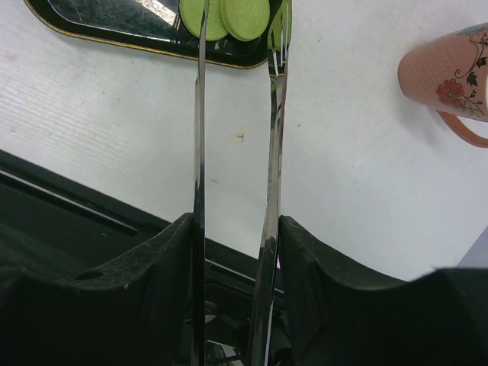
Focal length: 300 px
> Would you need to slide right to line up with the dark green tray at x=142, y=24? Answer yes or no.
no
> Is the arm lined up on the green macaron at x=246, y=17, give or take 0.57 inches? Answer yes or no.
no
